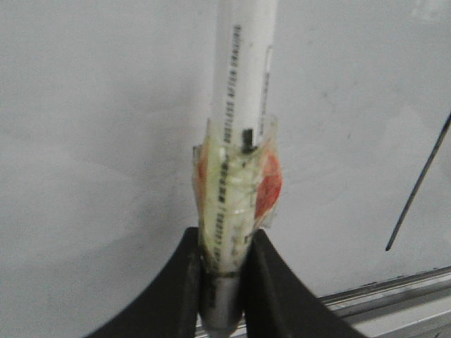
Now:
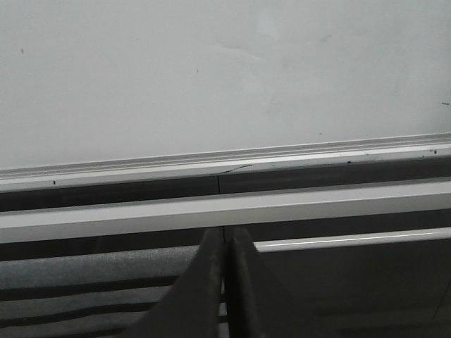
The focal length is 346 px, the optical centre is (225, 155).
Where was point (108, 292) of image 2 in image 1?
out of view
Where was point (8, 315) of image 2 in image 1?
out of view
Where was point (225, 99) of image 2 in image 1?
out of view
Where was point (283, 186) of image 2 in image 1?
out of view
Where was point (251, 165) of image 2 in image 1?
out of view
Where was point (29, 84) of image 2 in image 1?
out of view
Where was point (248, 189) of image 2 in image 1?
out of view
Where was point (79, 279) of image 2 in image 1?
out of view
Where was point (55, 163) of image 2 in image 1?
out of view
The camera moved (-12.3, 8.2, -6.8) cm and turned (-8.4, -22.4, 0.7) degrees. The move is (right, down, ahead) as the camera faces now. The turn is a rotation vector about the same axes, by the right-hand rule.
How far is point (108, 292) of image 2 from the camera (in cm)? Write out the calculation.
Match in image 1: out of view, so can't triangulate
Estimated depth ~ 34.0 cm
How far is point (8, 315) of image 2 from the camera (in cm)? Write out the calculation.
Match in image 1: out of view, so can't triangulate
Estimated depth ~ 35.5 cm
